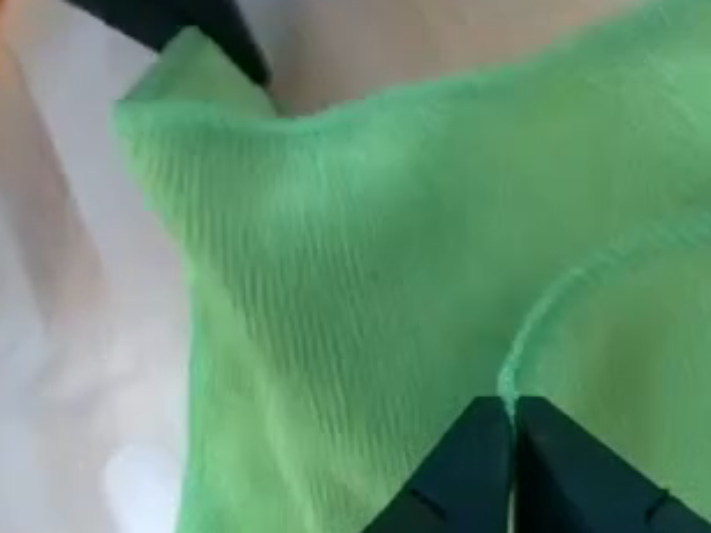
distance from the point at (489, 86) to the point at (126, 457) in cm? -> 17.3 centimeters.
distance from the point at (260, 260) to the point at (198, 369) in cm? -> 7.2 centimeters.
distance from the point at (47, 114) to the point at (228, 492) in cm? -> 14.7 centimeters.
how much further is the point at (47, 114) than the point at (489, 86) from the cam
[cm] -> 12.6 centimeters.
What's the distance from my viewpoint to the point at (260, 260) in cm? -> 15.6 centimeters.
camera to the point at (198, 369) distance pls
[cm] -> 21.7 centimeters.
